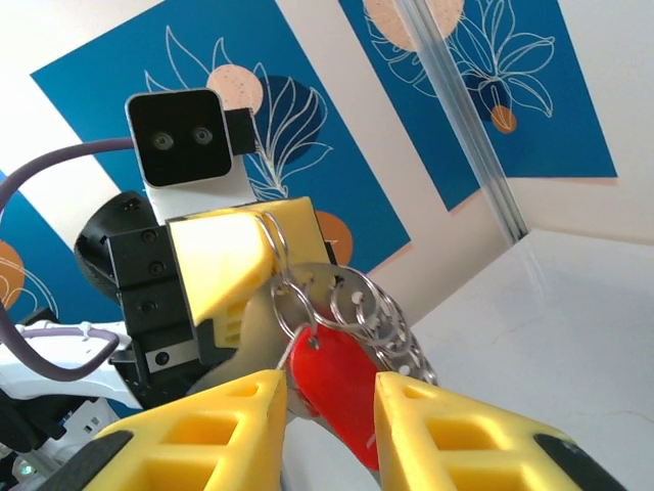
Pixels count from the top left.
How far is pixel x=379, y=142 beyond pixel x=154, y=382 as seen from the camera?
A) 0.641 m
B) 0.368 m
A
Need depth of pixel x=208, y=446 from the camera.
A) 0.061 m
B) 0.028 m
A
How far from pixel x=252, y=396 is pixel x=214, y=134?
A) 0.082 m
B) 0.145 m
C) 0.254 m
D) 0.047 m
B
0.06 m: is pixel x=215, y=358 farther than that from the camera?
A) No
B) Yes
B
